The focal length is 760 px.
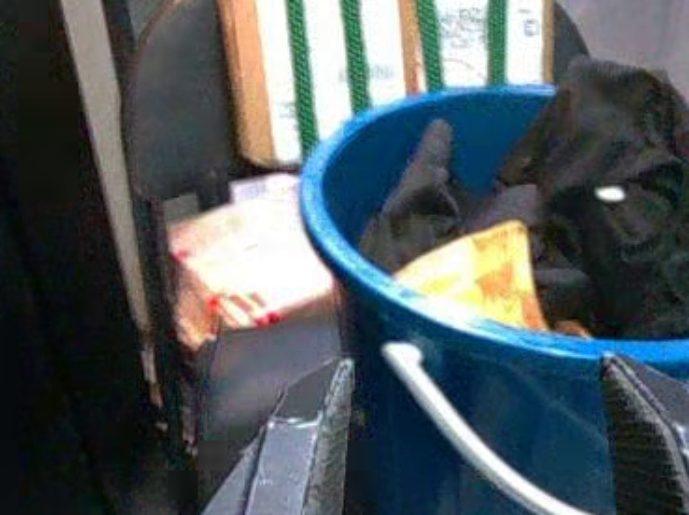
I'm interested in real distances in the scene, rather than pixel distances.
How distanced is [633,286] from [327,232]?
8.20 inches

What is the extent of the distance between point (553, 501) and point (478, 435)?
4.6 centimetres

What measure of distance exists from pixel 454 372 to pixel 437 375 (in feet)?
0.03

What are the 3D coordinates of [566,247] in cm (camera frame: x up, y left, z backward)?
(0.7, -14.3, -48.1)

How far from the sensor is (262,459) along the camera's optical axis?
0.08m

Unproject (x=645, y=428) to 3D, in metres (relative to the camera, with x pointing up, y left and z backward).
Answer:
(-0.020, -0.036, -0.087)

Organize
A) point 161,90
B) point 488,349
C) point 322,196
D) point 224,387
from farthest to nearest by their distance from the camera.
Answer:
1. point 224,387
2. point 161,90
3. point 322,196
4. point 488,349

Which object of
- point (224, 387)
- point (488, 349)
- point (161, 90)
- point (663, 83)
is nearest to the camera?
point (488, 349)

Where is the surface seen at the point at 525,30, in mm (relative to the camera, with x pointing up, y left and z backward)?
(171, -138, -573)

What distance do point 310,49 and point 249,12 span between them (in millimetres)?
49

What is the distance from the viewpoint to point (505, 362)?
32.2 cm

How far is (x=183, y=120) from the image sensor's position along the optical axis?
0.63 meters

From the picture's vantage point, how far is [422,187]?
0.51 metres

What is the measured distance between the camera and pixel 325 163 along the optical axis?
1.526 ft

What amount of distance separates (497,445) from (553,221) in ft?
0.59

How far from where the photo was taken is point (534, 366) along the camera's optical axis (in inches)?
12.46

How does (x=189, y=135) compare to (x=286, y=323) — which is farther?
(x=286, y=323)

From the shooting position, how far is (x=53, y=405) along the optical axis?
0.47m

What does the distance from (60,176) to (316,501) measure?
1.452 ft

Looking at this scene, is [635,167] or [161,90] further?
[161,90]

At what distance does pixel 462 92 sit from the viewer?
554mm

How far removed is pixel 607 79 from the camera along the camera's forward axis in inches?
20.43

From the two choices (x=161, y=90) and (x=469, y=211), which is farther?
(x=161, y=90)
